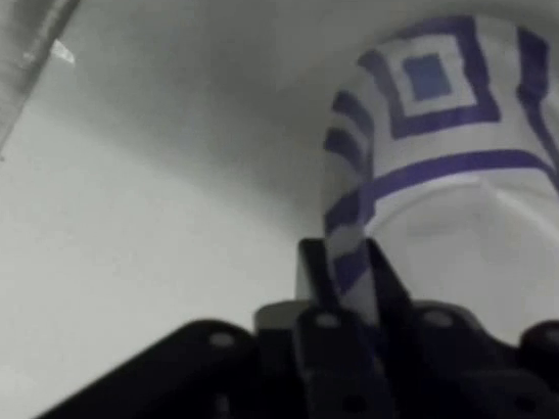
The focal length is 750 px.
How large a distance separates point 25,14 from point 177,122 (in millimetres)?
41

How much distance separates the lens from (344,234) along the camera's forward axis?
0.168 m

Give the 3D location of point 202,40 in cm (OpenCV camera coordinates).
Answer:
(-1.7, -3.8, 16.6)

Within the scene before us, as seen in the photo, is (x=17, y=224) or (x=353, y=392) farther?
(x=17, y=224)

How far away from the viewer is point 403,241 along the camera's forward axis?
0.199 m

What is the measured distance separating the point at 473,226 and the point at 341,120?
0.158 feet

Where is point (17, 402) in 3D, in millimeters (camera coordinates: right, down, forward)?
(-75, 55, 208)

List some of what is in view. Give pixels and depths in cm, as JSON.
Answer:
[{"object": "plate", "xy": [486, 246], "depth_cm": 20.3}]

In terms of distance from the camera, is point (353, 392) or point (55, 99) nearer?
point (353, 392)

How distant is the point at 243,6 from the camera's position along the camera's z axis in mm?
163

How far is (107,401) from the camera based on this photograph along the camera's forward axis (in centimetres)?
10.3

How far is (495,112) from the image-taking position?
0.603ft

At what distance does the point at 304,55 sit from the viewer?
0.171m

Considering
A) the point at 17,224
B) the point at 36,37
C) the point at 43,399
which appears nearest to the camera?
the point at 36,37

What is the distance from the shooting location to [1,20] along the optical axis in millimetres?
155

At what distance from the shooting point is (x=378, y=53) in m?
0.173

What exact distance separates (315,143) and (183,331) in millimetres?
74

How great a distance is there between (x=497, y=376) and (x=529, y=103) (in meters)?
0.095
